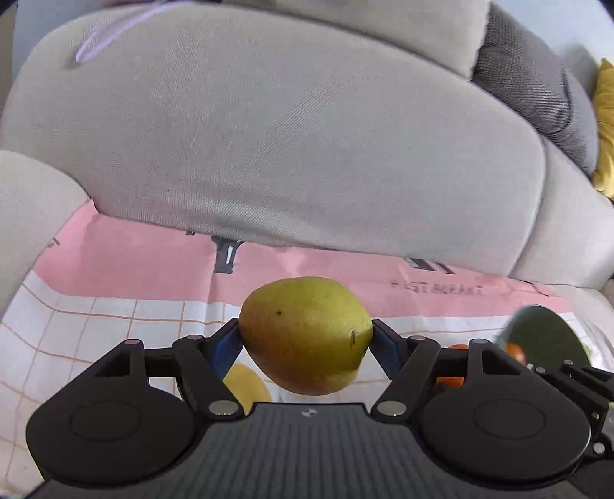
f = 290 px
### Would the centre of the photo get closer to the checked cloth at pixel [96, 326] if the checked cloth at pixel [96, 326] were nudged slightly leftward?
no

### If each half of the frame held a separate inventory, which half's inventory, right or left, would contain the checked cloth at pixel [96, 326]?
left

